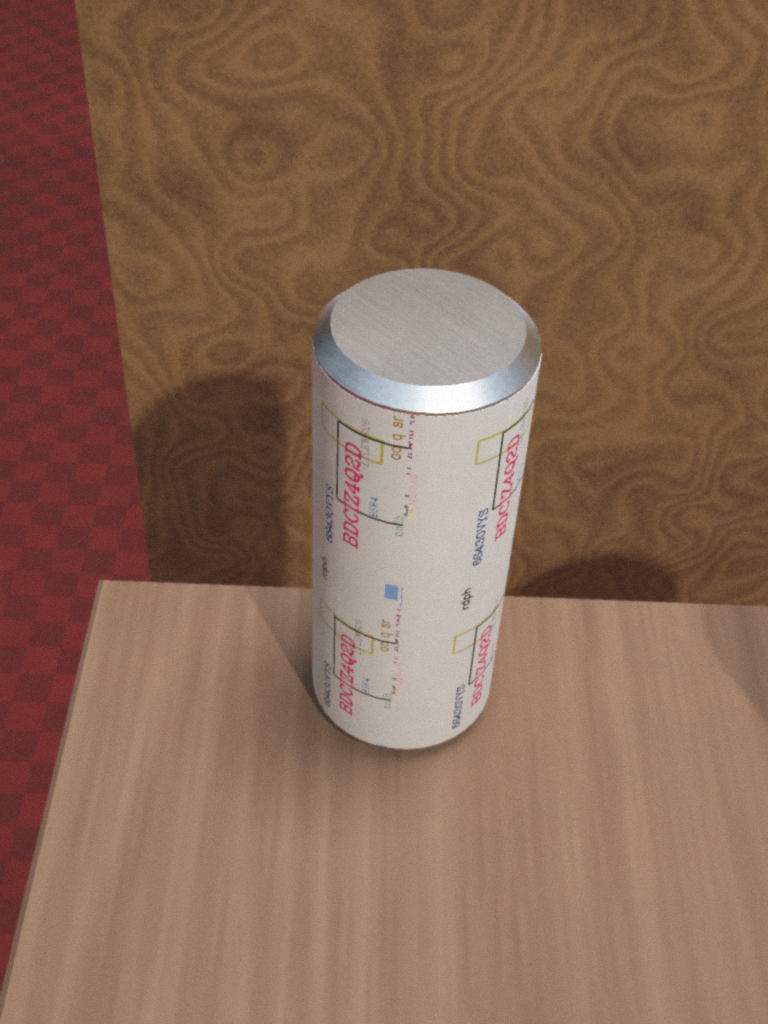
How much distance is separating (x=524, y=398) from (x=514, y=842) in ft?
0.430

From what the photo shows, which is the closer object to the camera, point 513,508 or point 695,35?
point 513,508

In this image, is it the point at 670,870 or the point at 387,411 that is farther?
the point at 670,870

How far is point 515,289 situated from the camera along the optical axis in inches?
18.37

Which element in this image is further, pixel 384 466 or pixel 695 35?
pixel 695 35

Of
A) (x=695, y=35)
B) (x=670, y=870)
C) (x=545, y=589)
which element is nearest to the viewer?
(x=670, y=870)

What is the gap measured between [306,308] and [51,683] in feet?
2.603

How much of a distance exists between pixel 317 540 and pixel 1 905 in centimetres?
80.8

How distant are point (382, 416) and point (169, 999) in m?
0.155

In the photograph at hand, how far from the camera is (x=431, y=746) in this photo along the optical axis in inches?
14.52

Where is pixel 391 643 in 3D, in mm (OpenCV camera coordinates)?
(2, 34, 335)

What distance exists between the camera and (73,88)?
1.993m

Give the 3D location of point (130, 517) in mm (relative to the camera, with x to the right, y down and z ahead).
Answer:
(-263, 6, 1336)

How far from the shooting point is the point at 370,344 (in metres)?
0.289

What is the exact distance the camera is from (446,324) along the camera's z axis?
0.295 metres

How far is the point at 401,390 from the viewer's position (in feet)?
0.918

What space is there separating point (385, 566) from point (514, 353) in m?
0.063

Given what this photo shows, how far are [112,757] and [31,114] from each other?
1757 millimetres

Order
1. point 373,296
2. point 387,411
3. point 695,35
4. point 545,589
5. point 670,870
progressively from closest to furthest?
point 387,411 < point 373,296 < point 670,870 < point 695,35 < point 545,589

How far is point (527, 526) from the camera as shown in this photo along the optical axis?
552 mm

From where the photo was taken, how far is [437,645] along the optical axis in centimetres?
33.6

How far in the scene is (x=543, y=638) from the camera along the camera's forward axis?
40.5cm

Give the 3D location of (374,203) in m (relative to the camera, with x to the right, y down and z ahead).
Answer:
(-0.003, -0.106, 0.443)
